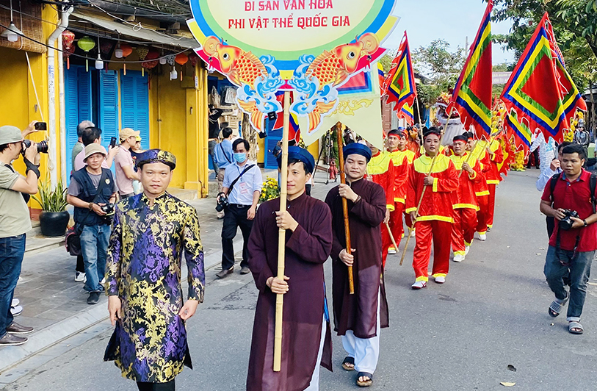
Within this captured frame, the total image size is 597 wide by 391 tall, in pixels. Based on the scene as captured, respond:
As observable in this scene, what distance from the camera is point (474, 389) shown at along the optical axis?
16.0 feet

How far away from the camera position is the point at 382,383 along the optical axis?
5004 millimetres

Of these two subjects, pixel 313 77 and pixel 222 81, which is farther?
pixel 222 81

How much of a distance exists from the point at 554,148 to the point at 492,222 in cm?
172

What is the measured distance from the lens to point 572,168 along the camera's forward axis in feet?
20.1

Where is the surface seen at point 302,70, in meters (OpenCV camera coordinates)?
(0.02, -0.77, 4.19)

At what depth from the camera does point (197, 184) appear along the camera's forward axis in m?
14.6

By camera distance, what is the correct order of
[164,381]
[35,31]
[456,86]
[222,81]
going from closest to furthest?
[164,381], [456,86], [35,31], [222,81]

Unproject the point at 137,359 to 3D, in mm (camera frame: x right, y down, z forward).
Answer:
(-876, 893, 3780)

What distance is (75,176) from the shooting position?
686 cm

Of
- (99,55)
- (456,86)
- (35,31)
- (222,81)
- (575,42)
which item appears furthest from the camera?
(575,42)

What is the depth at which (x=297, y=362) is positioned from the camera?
3.87 m

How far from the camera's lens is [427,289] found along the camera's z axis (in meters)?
7.78

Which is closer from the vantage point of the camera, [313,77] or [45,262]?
[313,77]

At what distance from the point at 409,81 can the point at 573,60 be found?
514 inches

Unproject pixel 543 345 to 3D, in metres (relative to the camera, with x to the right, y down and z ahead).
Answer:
(2.10, 1.29, 5.85)

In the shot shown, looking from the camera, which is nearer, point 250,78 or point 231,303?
point 250,78

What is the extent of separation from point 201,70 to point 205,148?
65.0 inches

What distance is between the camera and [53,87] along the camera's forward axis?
10141 mm

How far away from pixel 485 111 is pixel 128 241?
14.7ft

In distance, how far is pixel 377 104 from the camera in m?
4.72

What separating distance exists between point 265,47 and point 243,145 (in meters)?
3.84

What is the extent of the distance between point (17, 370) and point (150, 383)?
2.02 m
